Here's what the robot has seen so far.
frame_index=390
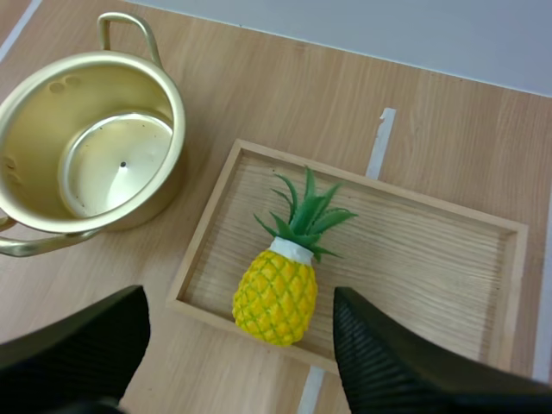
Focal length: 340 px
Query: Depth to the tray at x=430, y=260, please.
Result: Looks like 0.28 m.
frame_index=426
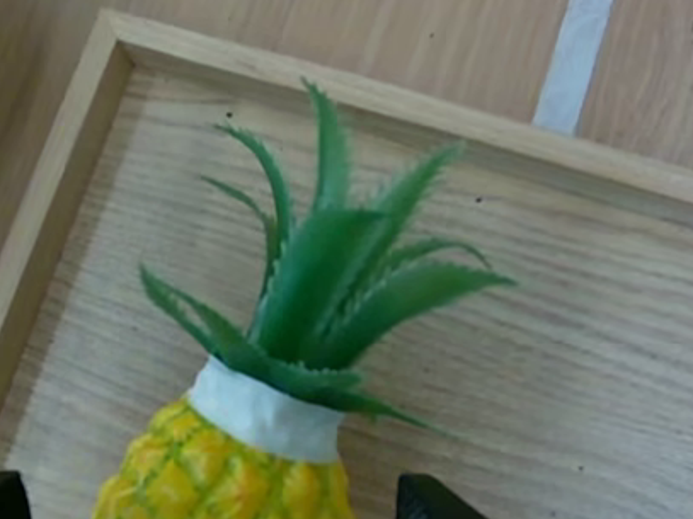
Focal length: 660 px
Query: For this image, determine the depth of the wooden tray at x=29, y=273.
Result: Its depth is about 0.17 m.
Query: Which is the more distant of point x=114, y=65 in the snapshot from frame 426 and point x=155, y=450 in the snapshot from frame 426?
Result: That's point x=114, y=65 in the snapshot from frame 426.
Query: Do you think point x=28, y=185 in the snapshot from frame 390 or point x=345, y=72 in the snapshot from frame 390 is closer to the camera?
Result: That's point x=28, y=185 in the snapshot from frame 390.
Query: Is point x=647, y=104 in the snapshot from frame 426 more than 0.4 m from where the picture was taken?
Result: no
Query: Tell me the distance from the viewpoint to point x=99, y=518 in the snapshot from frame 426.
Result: I'd say 0.12 m.
